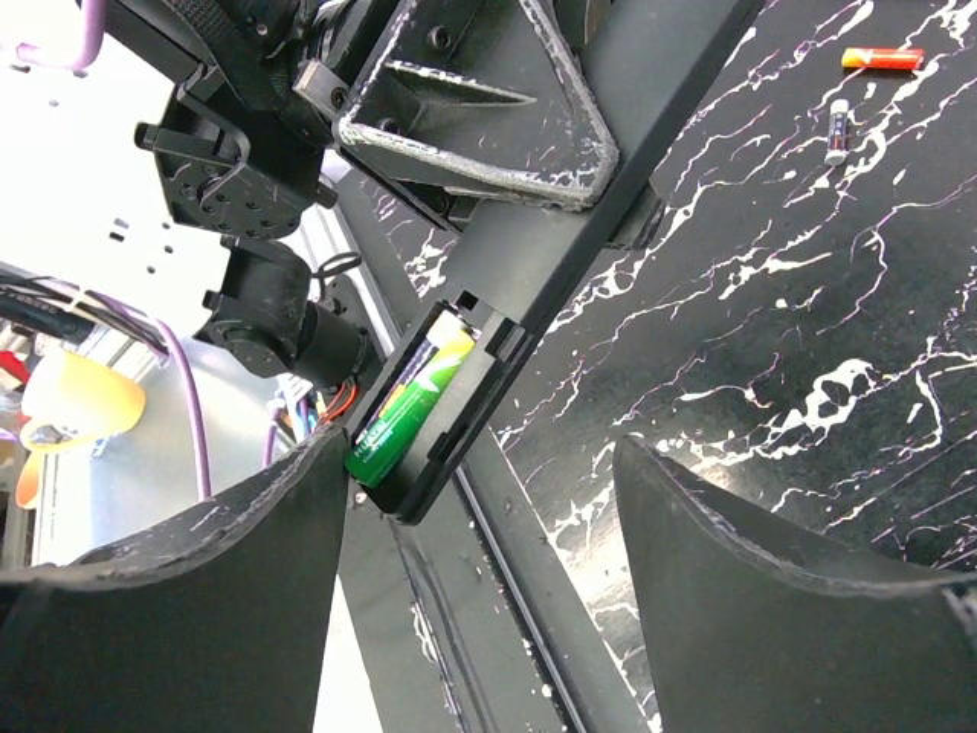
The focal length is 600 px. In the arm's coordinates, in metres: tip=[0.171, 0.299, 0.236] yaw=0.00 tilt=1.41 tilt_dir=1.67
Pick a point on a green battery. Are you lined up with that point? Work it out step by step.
Green battery: at (391, 431)
Spot straight below the gripper: (487, 450)
Gap right in the picture ≈ -0.014 m
Gap up in the picture ≈ 0.001 m
Picture right, in the arm's axes = (cos(yaw), sin(yaw)) = (cos(0.00), sin(0.00)) = (1.000, 0.000)
Picture up, in the arm's axes = (-sin(yaw), cos(yaw)) = (0.000, 1.000)
Move = gap right * picture right + gap up * picture up = -0.014 * (1.000, 0.000) + 0.001 * (0.000, 1.000) = (-0.014, 0.001) m
Goal = tip + move = (0.171, 0.299) + (-0.014, 0.001) = (0.157, 0.300) m
Distance to move = sqrt((-0.014)^2 + 0.001^2) = 0.014 m
Lined up (within 0.02 m)? 0.014 < 0.02, so yes
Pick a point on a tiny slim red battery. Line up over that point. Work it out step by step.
Tiny slim red battery: at (904, 60)
Spot straight below the gripper: (487, 450)
Gap right in the picture ≈ 0.167 m
Gap up in the picture ≈ 0.278 m
Picture right, in the arm's axes = (cos(yaw), sin(yaw)) = (cos(0.00), sin(0.00)) = (1.000, 0.000)
Picture up, in the arm's axes = (-sin(yaw), cos(yaw)) = (0.000, 1.000)
Move = gap right * picture right + gap up * picture up = 0.167 * (1.000, 0.000) + 0.278 * (0.000, 1.000) = (0.167, 0.278) m
Goal = tip + move = (0.171, 0.299) + (0.167, 0.278) = (0.338, 0.577) m
Distance to move = sqrt(0.167^2 + 0.278^2) = 0.324 m
Lined up before the move (within 0.02 m)? 0.324 >= 0.02, so no
